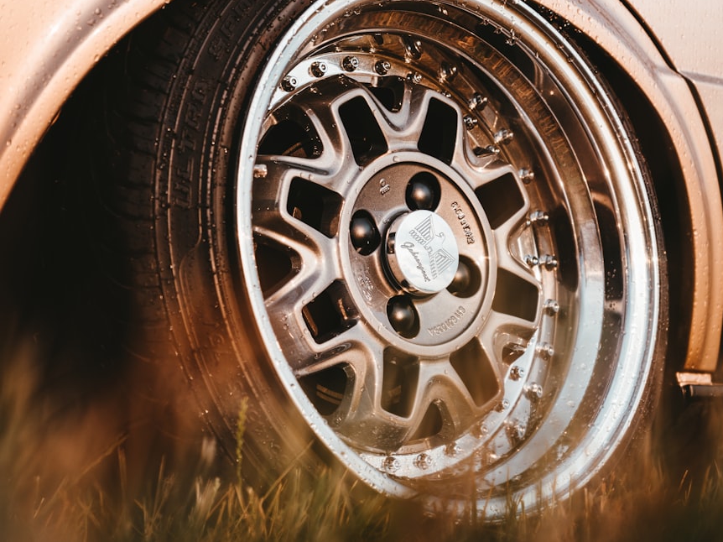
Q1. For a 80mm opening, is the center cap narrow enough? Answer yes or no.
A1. yes

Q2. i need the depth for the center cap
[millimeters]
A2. 985

